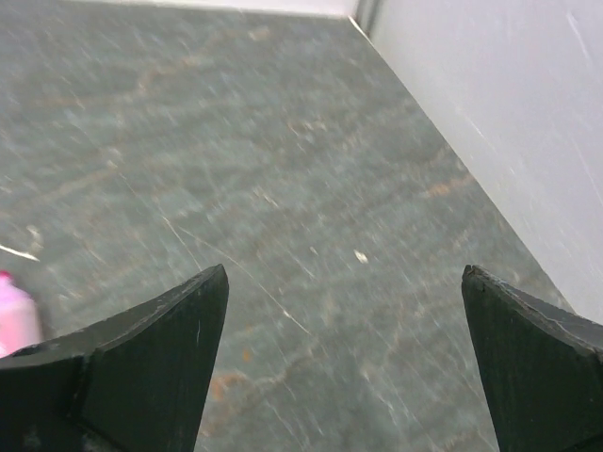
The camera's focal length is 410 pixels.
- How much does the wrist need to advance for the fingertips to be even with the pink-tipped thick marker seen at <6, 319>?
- 8 mm
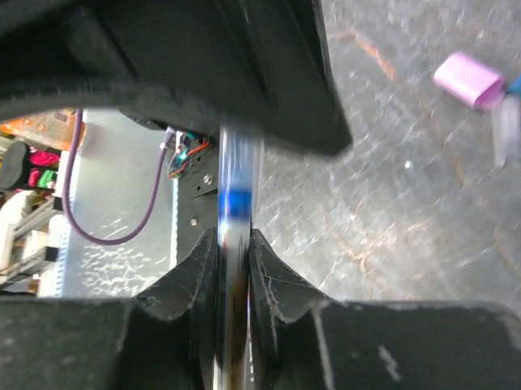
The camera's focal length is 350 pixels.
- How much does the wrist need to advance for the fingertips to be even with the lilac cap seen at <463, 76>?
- 135 mm
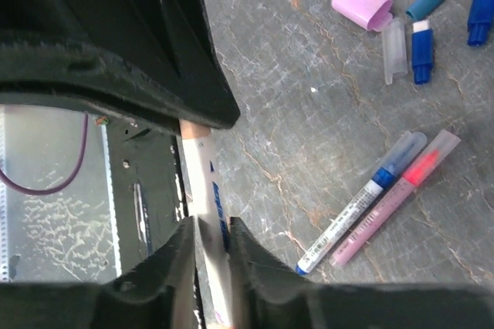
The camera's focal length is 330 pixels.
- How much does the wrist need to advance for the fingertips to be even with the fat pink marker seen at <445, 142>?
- 75 mm
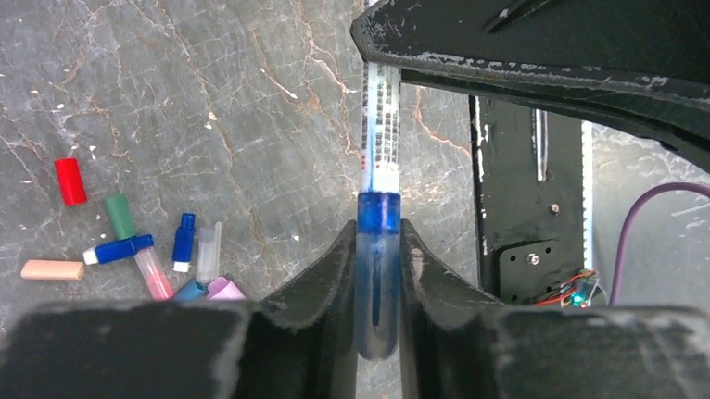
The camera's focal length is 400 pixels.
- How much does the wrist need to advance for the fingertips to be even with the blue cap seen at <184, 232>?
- 69 mm
